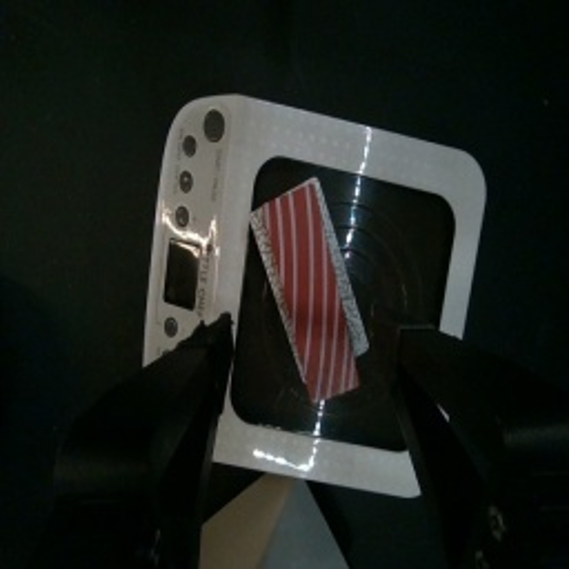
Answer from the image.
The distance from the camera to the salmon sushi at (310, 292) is 17.0 centimeters.
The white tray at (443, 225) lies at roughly 19.4 centimeters from the camera.
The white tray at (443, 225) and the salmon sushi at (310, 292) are 8.5 centimeters apart.
